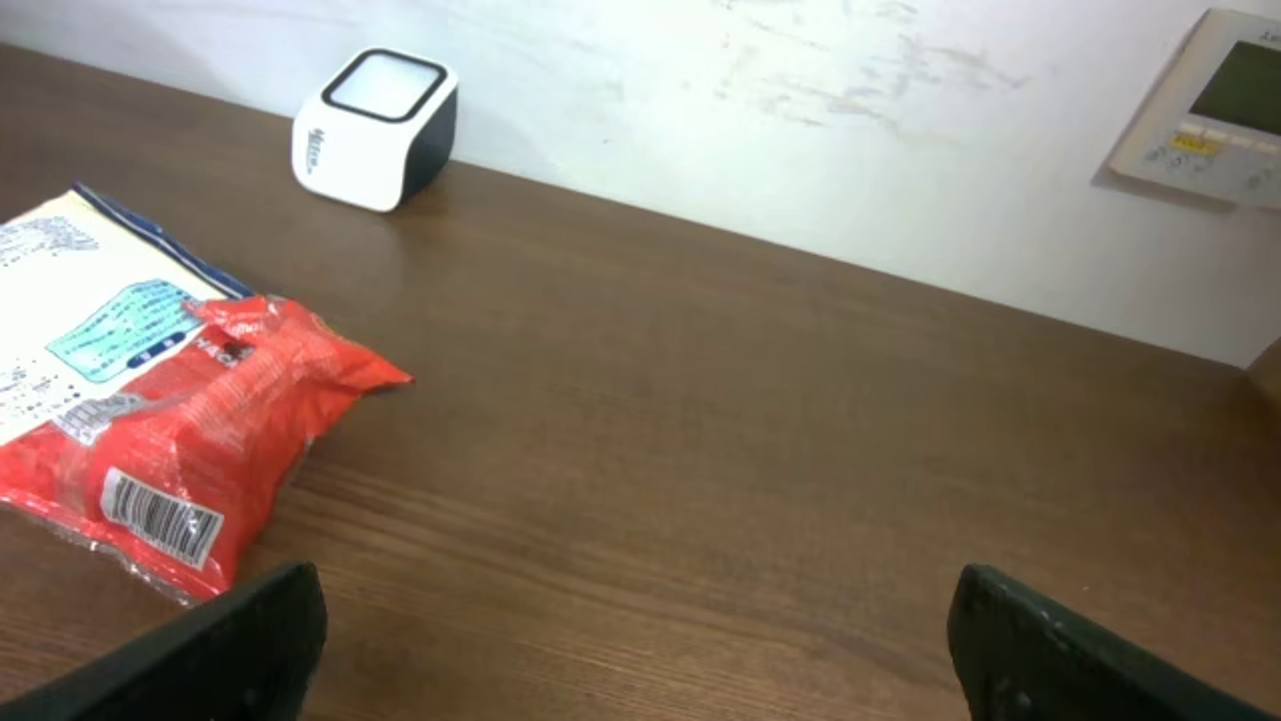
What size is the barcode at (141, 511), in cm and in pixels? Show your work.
True span ≈ 4.2 cm
Endpoints: (102, 495), (211, 542)
Span in pixels = sqrt((211 - 102)^2 + (542 - 495)^2) = 119 px
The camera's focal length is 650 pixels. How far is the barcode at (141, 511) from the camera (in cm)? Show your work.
Depth = focal length * true span / span in pixels = 650 * 4.2 / 119 = 22.9 cm
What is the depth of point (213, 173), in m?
0.49
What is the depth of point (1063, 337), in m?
0.60
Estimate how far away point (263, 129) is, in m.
0.58
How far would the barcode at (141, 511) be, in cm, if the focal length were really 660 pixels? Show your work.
Depth = focal length * true span / span in pixels = 660 * 4.2 / 119 = 23.3 cm
